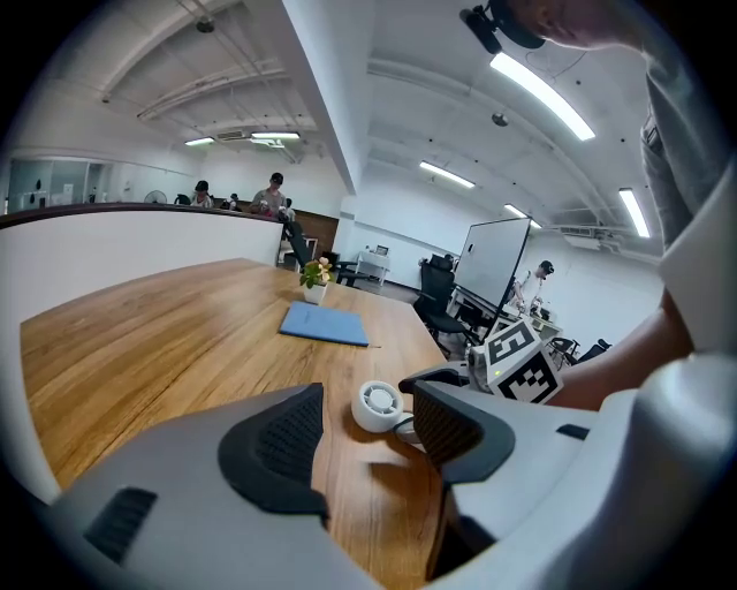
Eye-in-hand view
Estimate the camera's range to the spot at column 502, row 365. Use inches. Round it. Looks like 5 in.
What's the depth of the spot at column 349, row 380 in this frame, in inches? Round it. Maybe 12 in.
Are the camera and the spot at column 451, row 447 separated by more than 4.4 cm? yes
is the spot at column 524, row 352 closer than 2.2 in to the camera no
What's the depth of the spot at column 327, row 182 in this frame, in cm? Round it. 426 cm or so.
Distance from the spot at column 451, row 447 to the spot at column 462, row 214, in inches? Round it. It comes to 219 in.
